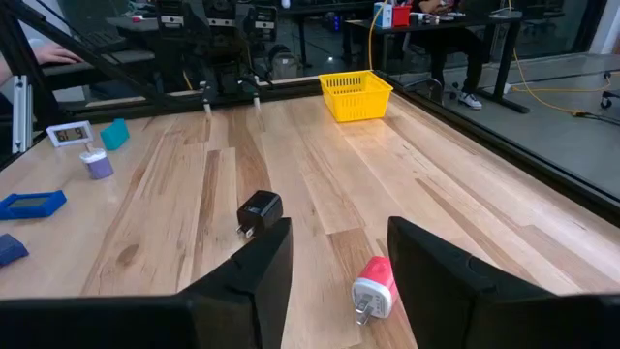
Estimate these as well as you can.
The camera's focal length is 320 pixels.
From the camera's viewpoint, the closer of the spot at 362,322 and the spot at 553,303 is the spot at 553,303.
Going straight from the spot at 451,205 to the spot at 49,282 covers 41 centimetres.
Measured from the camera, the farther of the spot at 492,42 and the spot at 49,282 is the spot at 492,42.
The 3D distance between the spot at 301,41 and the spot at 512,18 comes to 229 centimetres.
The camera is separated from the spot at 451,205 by 35 centimetres.
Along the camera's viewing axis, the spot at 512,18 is 312 centimetres out.
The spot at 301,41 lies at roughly 387 centimetres from the camera.
